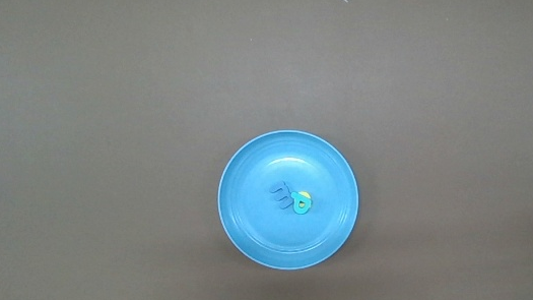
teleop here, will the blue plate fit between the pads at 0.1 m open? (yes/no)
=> no
